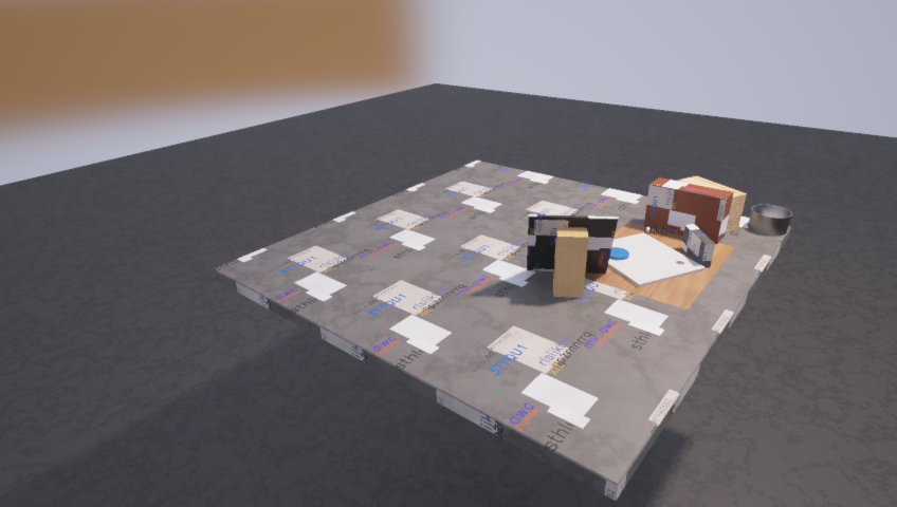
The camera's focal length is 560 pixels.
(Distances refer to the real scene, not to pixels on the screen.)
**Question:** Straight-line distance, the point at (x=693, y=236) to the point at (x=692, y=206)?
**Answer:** 106 millimeters

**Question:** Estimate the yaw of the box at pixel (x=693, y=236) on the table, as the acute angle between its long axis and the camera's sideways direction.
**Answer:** 88 deg

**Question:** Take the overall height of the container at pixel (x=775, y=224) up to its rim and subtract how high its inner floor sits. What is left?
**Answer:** 44 millimeters

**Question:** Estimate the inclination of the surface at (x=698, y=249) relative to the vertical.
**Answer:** 1 deg

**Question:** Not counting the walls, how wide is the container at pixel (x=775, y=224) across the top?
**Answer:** 82 millimeters

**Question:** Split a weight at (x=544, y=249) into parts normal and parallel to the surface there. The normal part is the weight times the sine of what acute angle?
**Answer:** 25 deg

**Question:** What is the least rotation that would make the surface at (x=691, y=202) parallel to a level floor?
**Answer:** 90 deg

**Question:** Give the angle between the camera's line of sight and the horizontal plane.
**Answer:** 27 deg

